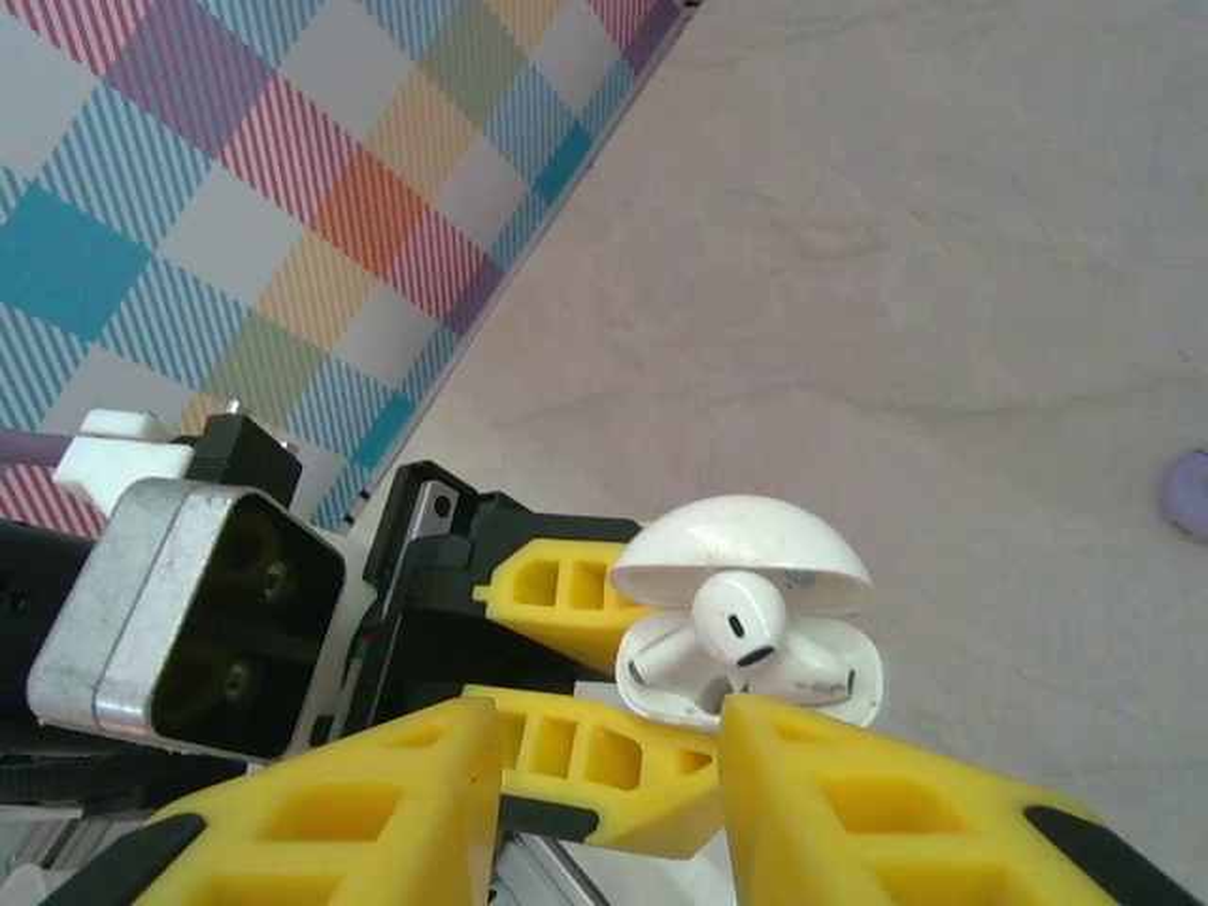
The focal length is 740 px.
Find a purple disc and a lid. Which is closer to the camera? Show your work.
Purple disc: at (1184, 486), depth ≈ 36.1 cm
Lid: at (765, 536), depth ≈ 12.4 cm
Depths: 12.4 < 36.1
Closer to the camera: lid
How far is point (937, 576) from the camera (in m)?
0.423
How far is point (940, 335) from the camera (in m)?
0.474
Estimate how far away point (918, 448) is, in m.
0.456
